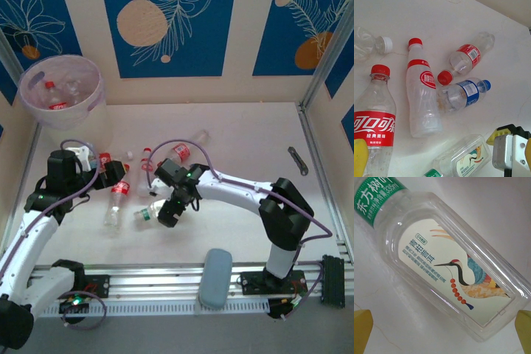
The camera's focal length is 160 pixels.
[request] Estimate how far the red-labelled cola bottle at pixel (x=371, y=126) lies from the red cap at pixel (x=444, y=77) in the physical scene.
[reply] 17 centimetres
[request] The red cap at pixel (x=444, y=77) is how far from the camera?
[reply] 33 centimetres
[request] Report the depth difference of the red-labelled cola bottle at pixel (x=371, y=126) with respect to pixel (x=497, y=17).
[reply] -42 centimetres
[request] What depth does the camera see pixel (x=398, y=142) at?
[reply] 28 centimetres
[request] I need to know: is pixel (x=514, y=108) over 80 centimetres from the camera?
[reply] No
